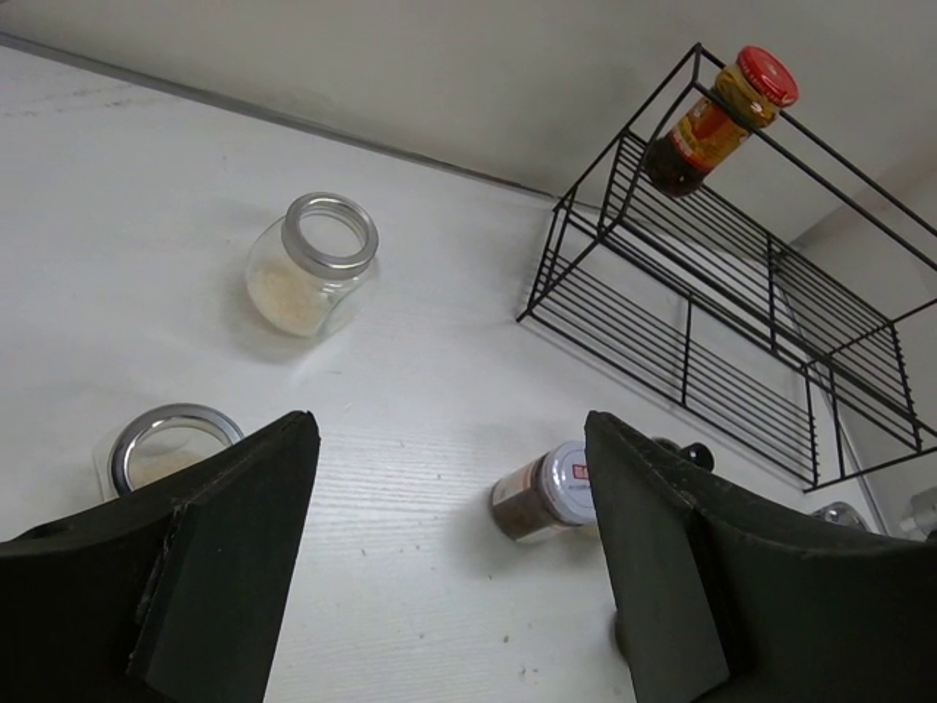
Distance from the jaw tips to the jar located at (311, 264) along the approach axis?
a. 9 in
b. 17 in
-> a
Where does the white printed lid sit, left or right, with respect to the gripper?
a. left
b. right
-> b
Is the target, the jar located at (311, 264), left or right of where the fingers are?
a. left
b. right
-> a
